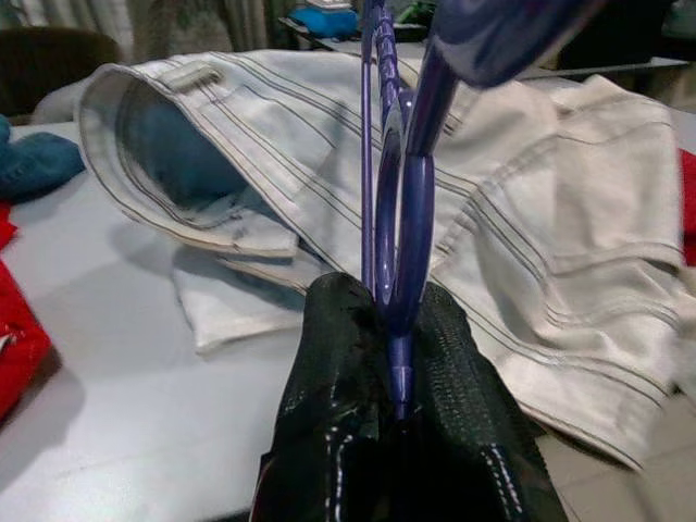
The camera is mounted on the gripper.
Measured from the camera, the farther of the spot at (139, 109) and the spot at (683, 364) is the spot at (139, 109).
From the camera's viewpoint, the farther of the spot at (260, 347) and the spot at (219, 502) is the spot at (260, 347).
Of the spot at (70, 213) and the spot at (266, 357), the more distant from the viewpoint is the spot at (70, 213).
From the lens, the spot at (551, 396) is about 19.5 centimetres away.
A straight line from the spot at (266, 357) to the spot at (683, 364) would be 22.9 centimetres long.
